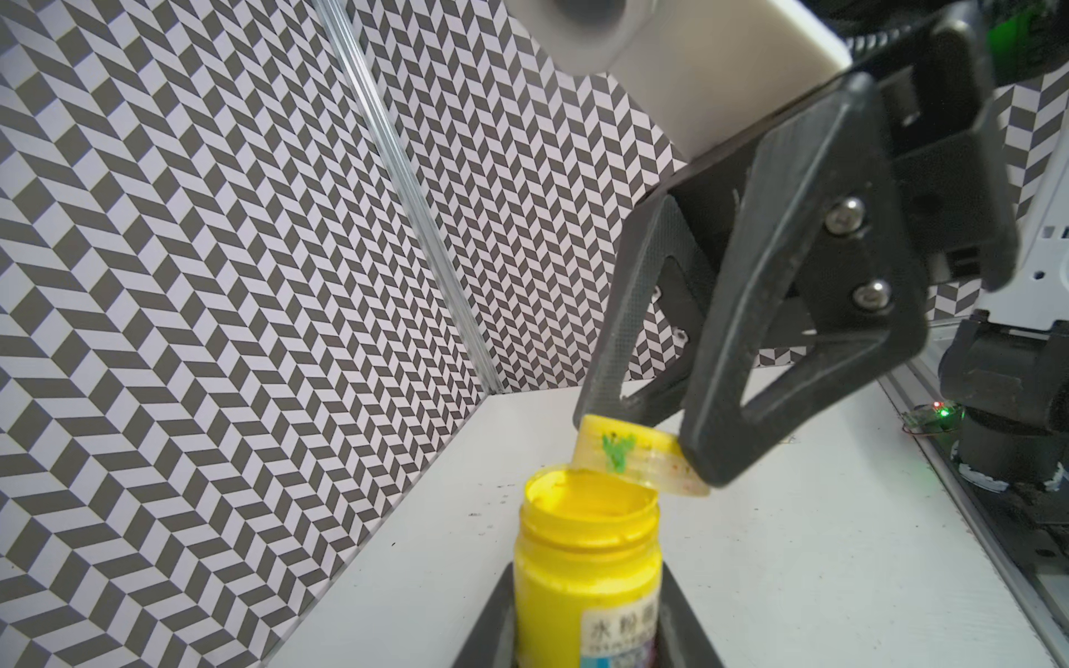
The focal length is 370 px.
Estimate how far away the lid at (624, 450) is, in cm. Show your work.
Physical size ≈ 2.6 cm
Opposite edges: (577, 437), (694, 470)
Apparent size = √((694 − 577)² + (470 − 437)²) = 122 px
Distance from the camera = focal length × physical size / apparent size = 370 × 2.6 / 122 = 7.9 cm
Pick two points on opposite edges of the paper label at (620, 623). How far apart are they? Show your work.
Physical size ≈ 1.6 cm
Opposite edges: (580, 623), (656, 623)
Apparent size = 656 − 580 = 76 px
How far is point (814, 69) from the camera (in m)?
0.10
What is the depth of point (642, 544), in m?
0.08
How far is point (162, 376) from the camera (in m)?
0.39
